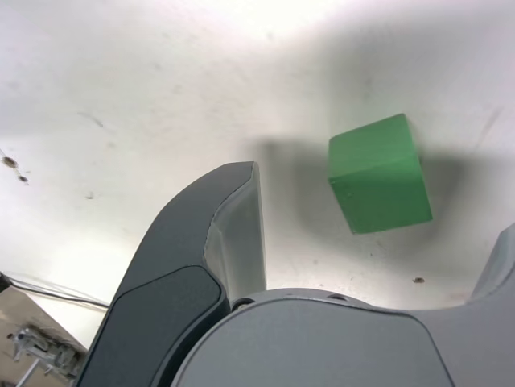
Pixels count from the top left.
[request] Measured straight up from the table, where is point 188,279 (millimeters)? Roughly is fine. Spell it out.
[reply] one hundred twenty millimetres
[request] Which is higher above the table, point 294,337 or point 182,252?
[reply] point 294,337
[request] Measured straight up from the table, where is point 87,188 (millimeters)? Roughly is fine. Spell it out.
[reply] zero millimetres
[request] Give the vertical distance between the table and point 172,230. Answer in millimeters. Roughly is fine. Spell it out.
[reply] one hundred five millimetres
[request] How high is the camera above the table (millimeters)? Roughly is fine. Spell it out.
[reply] one hundred sixty millimetres
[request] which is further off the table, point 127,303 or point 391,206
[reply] point 127,303
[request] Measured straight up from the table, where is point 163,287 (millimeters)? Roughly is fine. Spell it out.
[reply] one hundred twenty-three millimetres
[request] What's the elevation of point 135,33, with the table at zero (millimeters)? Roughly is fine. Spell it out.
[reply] zero millimetres
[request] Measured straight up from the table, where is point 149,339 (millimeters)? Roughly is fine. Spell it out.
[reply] one hundred thirty-six millimetres
